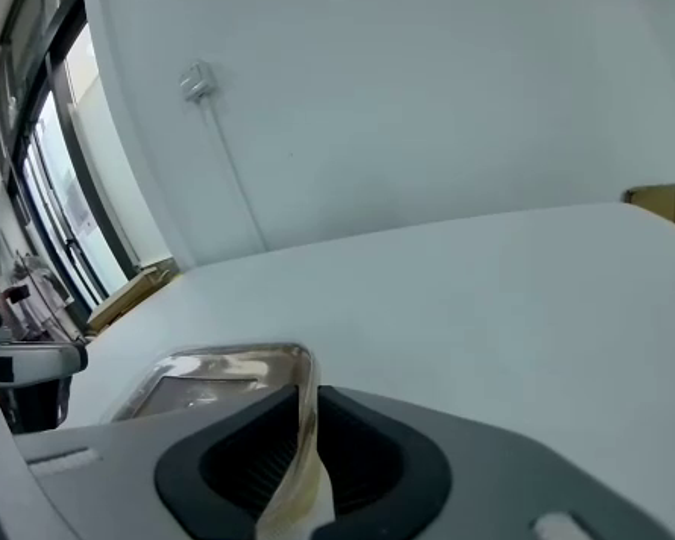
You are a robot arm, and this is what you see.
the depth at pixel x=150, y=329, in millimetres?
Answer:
~372 mm
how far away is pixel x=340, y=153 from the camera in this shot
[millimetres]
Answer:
~502 mm
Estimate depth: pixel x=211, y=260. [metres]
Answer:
~0.700 m
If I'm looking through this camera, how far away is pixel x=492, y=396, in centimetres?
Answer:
~14.1 cm
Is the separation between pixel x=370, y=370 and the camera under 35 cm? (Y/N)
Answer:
Y
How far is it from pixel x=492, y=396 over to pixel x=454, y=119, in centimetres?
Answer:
~52.4 cm
